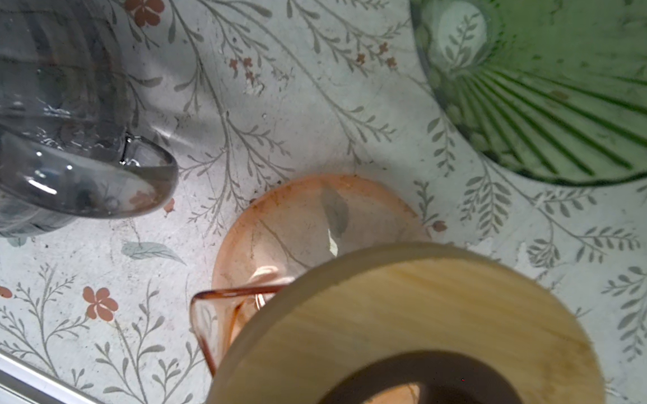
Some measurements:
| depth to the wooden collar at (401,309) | 8 cm |
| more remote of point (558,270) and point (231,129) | Point (558,270) |
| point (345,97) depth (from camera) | 17 cm |
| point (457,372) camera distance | 9 cm |
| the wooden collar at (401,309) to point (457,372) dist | 2 cm |
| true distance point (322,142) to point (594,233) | 14 cm |
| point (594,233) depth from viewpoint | 20 cm |
